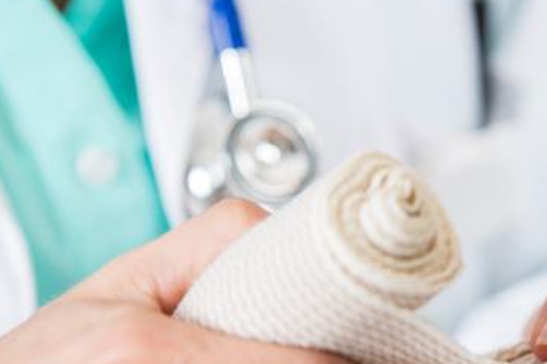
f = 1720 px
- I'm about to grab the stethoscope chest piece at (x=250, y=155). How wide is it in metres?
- 0.042 m.
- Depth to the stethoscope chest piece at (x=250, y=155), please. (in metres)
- 0.534 m.
